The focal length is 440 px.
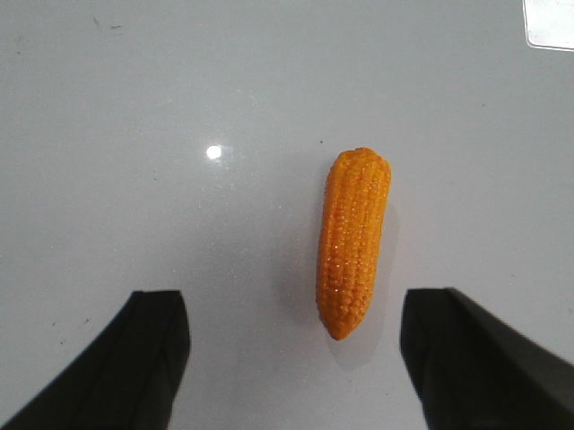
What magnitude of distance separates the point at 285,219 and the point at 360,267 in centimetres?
7.9

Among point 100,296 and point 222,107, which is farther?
point 222,107

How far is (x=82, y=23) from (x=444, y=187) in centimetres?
37.0

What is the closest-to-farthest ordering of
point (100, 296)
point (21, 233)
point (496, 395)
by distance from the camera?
point (496, 395), point (100, 296), point (21, 233)

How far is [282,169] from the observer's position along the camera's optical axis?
1.188 ft

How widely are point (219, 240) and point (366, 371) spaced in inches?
5.52

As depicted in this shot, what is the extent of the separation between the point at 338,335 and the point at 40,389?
0.660ft

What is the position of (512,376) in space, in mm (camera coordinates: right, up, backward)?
(38, -29, -75)

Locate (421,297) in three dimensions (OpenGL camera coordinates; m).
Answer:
(0.032, -0.022, -0.102)

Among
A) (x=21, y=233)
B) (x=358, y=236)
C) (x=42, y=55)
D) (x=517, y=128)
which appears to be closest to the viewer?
(x=358, y=236)

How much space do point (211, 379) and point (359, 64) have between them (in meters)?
0.293

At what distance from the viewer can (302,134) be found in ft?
1.232

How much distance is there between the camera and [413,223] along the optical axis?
34.0cm

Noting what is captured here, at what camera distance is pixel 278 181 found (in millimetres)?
357

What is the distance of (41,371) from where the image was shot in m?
0.301

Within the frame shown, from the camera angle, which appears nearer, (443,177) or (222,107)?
(443,177)

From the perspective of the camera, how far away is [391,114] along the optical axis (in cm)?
38.2

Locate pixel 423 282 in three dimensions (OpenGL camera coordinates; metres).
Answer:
(0.101, -0.056, -0.321)

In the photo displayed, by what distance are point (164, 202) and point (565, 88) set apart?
35.7 cm

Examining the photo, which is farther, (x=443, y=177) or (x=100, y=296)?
(x=443, y=177)

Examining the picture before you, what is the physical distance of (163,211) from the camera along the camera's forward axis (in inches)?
13.71

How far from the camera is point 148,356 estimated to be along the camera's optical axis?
8.3 cm

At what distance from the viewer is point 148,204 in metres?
0.351
